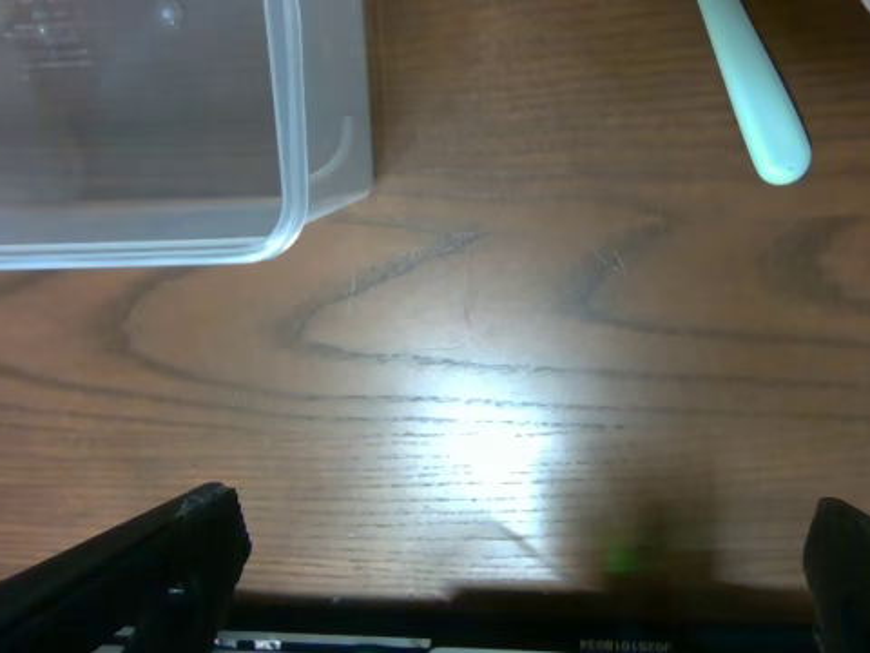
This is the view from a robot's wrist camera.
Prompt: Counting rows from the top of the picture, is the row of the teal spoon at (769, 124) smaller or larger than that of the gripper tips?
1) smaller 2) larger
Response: 1) smaller

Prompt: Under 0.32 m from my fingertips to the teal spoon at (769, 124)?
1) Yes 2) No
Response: 1) Yes

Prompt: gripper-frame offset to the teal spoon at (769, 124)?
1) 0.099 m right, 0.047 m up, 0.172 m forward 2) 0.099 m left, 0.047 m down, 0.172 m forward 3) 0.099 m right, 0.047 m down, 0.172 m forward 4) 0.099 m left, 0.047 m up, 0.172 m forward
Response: 1) 0.099 m right, 0.047 m up, 0.172 m forward

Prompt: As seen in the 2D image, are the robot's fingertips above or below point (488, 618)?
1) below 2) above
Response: 2) above

